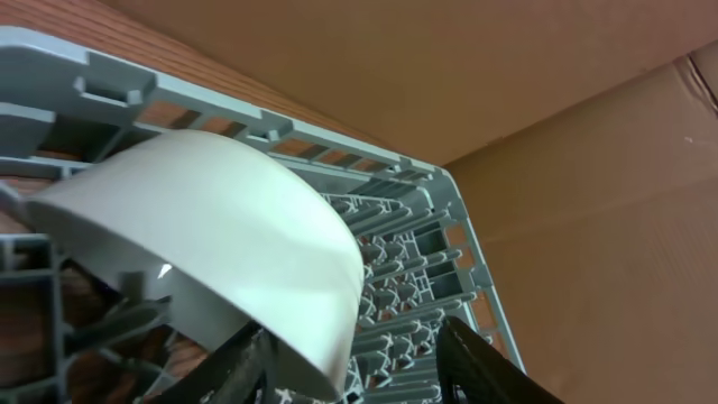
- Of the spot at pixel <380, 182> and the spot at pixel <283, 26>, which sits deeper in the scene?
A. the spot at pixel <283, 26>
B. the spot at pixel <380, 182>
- B
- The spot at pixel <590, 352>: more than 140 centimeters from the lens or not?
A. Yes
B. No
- B
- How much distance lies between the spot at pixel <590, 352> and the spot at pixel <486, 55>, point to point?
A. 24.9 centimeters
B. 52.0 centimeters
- B
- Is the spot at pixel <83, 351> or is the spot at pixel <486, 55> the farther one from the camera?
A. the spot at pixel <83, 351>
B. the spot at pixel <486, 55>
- B
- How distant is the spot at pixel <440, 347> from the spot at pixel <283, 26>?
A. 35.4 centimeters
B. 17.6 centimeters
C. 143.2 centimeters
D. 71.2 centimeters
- A
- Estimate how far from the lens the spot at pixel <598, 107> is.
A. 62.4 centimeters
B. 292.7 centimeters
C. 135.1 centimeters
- A
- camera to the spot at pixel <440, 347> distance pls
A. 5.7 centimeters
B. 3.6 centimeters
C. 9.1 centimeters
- C
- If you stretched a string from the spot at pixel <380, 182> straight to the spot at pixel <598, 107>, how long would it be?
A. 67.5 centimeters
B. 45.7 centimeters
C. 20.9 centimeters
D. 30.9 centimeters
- B
